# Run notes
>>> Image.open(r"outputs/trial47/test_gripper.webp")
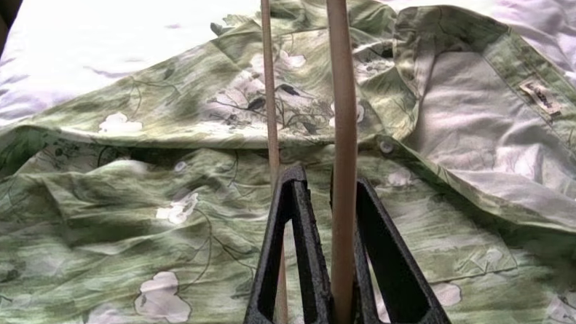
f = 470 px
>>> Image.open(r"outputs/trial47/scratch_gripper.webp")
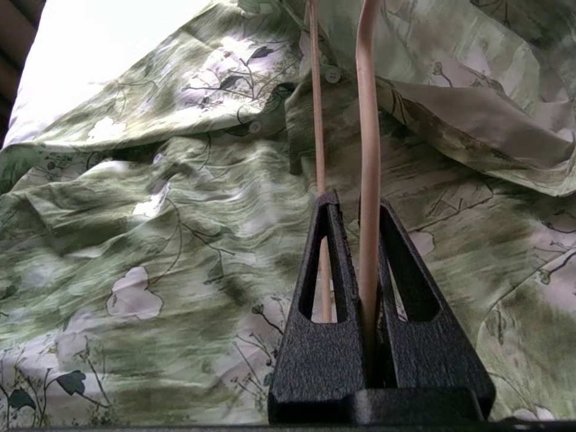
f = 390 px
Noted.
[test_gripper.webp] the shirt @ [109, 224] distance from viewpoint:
41.2 centimeters
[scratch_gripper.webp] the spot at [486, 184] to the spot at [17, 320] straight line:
39.4 centimeters
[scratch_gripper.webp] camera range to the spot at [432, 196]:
28.0 centimeters
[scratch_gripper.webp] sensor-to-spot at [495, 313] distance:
22.5 centimeters
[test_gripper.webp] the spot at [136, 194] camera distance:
43.8 centimeters
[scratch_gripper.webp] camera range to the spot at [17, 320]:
34.4 centimeters
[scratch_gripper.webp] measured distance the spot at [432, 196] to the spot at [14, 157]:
42.6 centimeters
